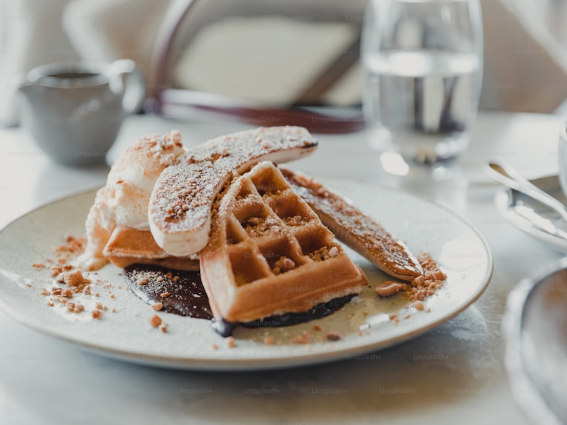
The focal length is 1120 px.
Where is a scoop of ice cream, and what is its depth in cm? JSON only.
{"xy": [128, 192], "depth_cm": 58.0}
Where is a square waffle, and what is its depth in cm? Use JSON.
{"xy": [271, 251], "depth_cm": 55.6}
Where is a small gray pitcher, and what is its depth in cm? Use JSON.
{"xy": [79, 108], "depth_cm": 77.2}
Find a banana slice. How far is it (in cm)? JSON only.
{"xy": [209, 179], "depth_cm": 56.3}
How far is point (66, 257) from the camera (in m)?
0.60
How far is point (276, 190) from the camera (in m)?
0.59
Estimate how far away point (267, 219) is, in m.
0.56
